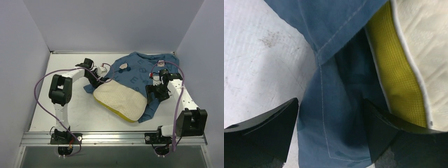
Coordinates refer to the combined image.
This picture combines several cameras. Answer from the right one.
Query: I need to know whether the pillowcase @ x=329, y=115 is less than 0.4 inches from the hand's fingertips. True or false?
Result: False
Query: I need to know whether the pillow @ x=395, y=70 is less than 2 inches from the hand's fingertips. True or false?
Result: False
